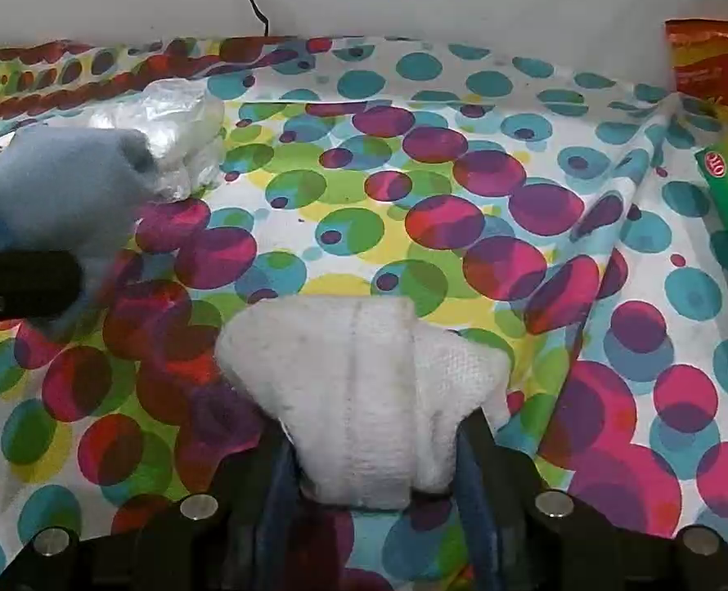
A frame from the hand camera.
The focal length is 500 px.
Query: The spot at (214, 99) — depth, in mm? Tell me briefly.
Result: The range from the camera to the spot at (214, 99) is 191 mm.
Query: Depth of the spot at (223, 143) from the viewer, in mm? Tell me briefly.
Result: In this image, the depth of the spot at (223, 143) is roughly 220 mm.
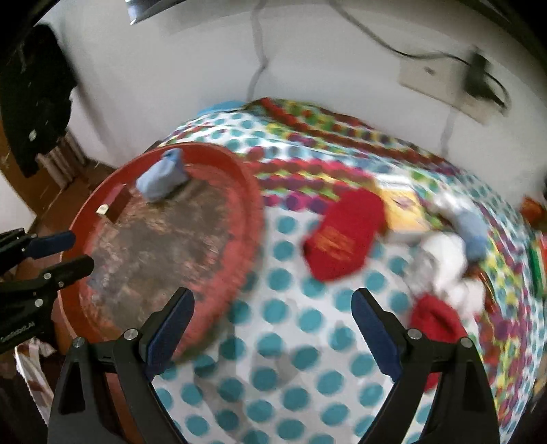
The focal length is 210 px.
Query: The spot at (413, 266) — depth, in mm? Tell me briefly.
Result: The range from the camera to the spot at (413, 266) is 169 mm.
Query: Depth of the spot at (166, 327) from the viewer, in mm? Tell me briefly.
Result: In this image, the depth of the spot at (166, 327) is roughly 74 mm.
